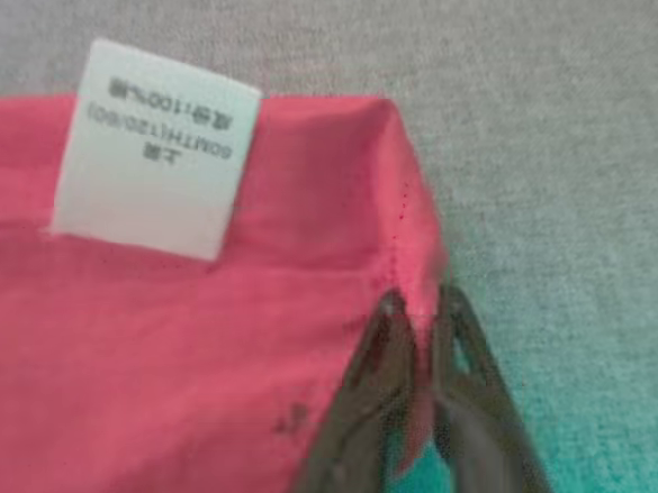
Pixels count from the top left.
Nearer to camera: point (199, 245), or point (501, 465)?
point (501, 465)
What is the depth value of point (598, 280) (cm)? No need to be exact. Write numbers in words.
ten centimetres
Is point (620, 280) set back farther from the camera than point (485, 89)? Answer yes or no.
no
